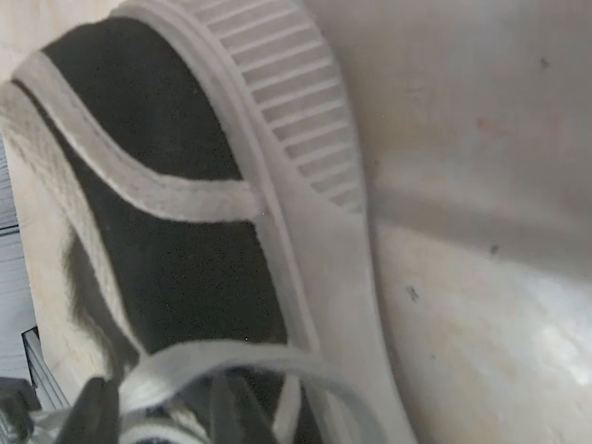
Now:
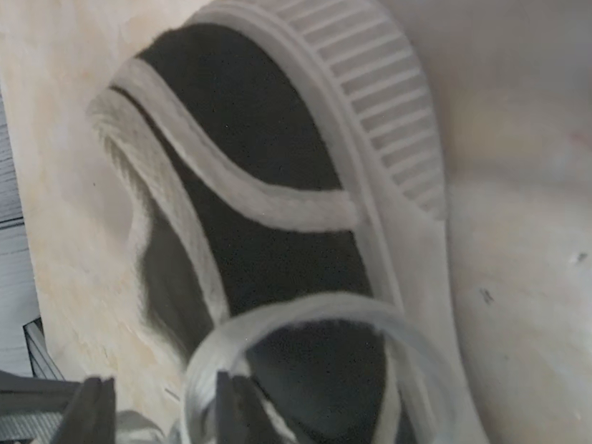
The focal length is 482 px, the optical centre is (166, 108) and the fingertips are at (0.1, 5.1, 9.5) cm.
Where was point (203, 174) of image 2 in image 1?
[94, 164]
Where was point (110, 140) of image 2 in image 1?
[6, 132]
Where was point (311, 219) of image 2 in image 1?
[203, 209]
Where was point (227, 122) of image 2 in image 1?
[123, 113]
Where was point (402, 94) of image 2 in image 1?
[311, 84]
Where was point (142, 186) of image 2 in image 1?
[40, 178]
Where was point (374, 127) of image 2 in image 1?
[277, 117]
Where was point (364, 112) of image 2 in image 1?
[266, 102]
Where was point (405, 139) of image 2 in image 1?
[314, 130]
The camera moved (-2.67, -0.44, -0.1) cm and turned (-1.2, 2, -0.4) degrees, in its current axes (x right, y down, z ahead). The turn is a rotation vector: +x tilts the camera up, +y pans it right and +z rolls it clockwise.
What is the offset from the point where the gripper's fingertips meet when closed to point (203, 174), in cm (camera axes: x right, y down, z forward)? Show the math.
In image 1: (94, 164)
Lens distortion: small
Without the rotation = (94, 164) rotated by (1.2, -2, 0.4) degrees = (77, 154)
Disparity in x = 77 - 203 = -126 px
Pixels from centre = 77 - 166 = -89 px
Depth = (focal length · move right - pixels from centre · move ahead) / disparity = (482 · (-2.67) - (-89) · (-0.1)) / (-126) = (-1286.94 - 8.9) / (-126) = -1295.84 / (-126) = 10.3 cm
Right of the camera = (x - centre x) · depth / focal length = (203 - 166) · 10.3 / 482 = 0.8 cm
Down from the camera = (y - centre y) · depth / focal length = (174 - 108) · 10.3 / 482 = 1.4 cm
Offset = (right, down, depth) - fingertips = (0.8, 1.4, 10.3) - (0.1, 5.1, 9.5) = (0.7, -3.7, 0.8) cm
Would the fingertips close on that exact spot? no
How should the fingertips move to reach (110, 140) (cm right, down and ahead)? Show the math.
In image 1: (6, 132)
Lens distortion: small
Without the rotation = (6, 132) rotated by (1.2, -2, 0.4) degrees = (-13, 121)
Disparity in x = -13 - 110 = -123 px
Pixels from centre = -13 - 166 = -179 px
Depth = (focal length · move right - pixels from centre · move ahead) / disparity = (482 · (-2.67) - (-179) · (-0.1)) / (-123) = (-1286.94 - 17.9) / (-123) = -1304.84 / (-123) = 10.6 cm
Right of the camera = (x - centre x) · depth / focal length = (110 - 166) · 10.6 / 482 = -1.2 cm
Down from the camera = (y - centre y) · depth / focal length = (140 - 108) · 10.6 / 482 = 0.7 cm
Offset = (right, down, depth) - fingertips = (-1.2, 0.7, 10.6) - (0.1, 5.1, 9.5) = (-1.3, -4.4, 1.1) cm
Would the fingertips close on that exact spot? no
